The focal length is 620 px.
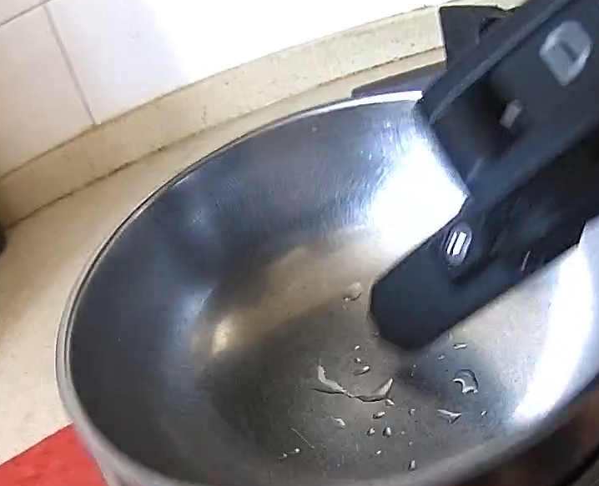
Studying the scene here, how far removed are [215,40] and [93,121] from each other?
0.459ft

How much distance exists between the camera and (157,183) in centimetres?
52.5

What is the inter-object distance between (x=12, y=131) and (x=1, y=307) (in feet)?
0.686

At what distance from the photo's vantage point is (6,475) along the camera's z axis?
0.280 metres

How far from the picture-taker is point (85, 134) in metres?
0.582

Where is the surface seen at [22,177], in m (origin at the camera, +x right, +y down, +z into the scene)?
(-0.270, -0.075, 0.573)

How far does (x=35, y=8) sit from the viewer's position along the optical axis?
523mm

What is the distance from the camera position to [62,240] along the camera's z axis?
1.619 feet

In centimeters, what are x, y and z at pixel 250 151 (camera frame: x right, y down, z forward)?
(-1.3, -2.5, 16.9)

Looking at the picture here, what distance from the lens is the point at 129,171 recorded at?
22.28 inches

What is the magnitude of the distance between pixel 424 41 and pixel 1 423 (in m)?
0.551

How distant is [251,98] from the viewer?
0.622 meters

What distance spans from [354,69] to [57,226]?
0.332 metres

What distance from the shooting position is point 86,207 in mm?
532

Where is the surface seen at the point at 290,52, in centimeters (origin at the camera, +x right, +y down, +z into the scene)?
(-1.3, -19.5, 61.9)

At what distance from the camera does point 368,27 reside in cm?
63.4
